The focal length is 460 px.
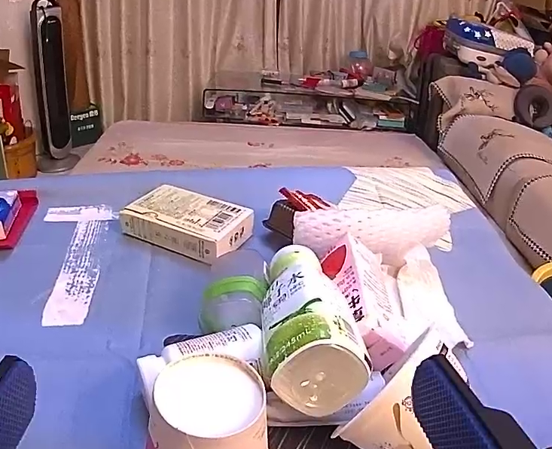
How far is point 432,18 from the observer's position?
2708 mm

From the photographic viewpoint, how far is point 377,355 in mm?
303

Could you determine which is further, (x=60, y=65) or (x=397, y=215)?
(x=60, y=65)

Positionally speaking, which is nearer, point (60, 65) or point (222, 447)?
point (222, 447)

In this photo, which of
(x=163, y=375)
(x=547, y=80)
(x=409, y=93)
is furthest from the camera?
(x=409, y=93)

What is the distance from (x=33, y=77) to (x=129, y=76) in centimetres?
68.5

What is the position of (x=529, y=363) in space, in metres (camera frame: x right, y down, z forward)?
(0.224, 0.117, 0.349)

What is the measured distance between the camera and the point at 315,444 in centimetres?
27.6

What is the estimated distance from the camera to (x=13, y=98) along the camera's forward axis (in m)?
2.091

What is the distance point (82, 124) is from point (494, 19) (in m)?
2.700

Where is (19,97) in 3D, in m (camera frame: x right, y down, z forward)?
(-1.390, -0.717, 2.208)

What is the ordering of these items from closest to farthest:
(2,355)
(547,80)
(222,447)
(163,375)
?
(222,447) → (163,375) → (2,355) → (547,80)

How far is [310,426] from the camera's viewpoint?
28.9 centimetres

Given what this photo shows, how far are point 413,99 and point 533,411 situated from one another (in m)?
2.625

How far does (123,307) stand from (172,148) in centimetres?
196.0

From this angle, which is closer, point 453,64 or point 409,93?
point 453,64

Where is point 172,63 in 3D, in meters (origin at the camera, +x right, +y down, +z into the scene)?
(-0.642, -1.030, 2.779)

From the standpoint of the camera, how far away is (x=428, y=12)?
268.7 centimetres

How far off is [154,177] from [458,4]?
9.420 feet

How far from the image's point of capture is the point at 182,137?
240.8 cm

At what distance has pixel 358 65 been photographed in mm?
2839

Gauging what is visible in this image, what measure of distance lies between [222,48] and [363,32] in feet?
3.078

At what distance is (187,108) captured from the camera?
114.73 inches
